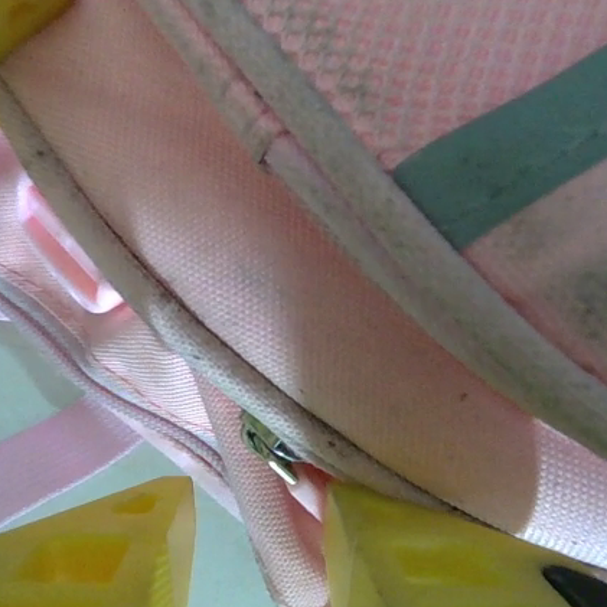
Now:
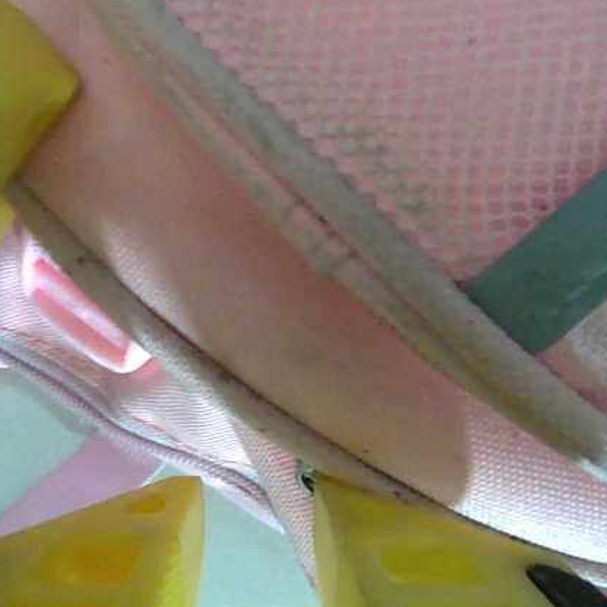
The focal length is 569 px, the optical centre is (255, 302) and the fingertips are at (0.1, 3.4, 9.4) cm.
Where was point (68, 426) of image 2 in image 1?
[47, 384]
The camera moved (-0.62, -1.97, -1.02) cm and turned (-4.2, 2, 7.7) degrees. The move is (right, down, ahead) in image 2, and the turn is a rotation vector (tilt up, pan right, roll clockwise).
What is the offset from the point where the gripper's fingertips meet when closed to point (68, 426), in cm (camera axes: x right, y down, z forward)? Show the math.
In image 1: (47, 384)
Lens distortion: small
Corrected for the turn = (47, 384) rotated by (4.2, -2, -7.7) degrees = (37, 371)
Parallax in y = 371 - 426 = -55 px
Pixels from centre = 371 - 302 = 69 px
Depth = (focal length · move down - pixels from centre · move ahead) / parallax = (569 · (-1.97) - 69 · (-1.02)) / (-55) = (-1120.93 - (-70.38)) / (-55) = -1050.55 / (-55) = 19.1 cm
Right of the camera = (x - centre x) · depth / focal length = (68 - 255) · 19.1 / 569 = -6.3 cm
Down from the camera = (y - centre y) · depth / focal length = (426 - 302) · 19.1 / 569 = 4.2 cm
From the fingertips = (right, down, depth) - fingertips = (-6.3, 4.2, 19.1) - (0.1, 3.4, 9.4) = (-6.4, 0.8, 9.7) cm
Between the fingers? no
